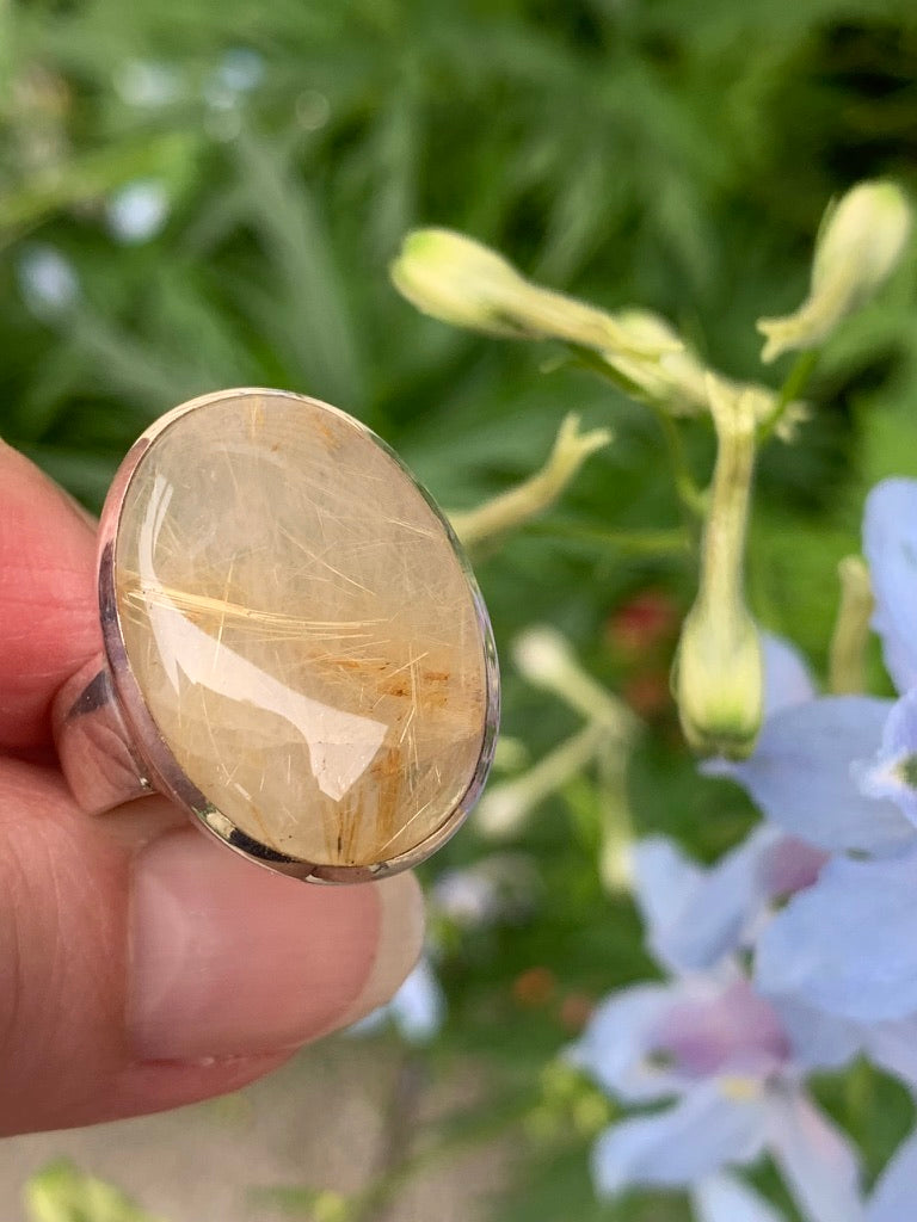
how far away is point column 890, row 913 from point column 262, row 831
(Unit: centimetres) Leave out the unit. 3.6
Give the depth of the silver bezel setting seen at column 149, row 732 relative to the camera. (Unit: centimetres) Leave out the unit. 8.6
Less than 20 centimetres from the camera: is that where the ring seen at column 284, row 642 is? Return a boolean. true
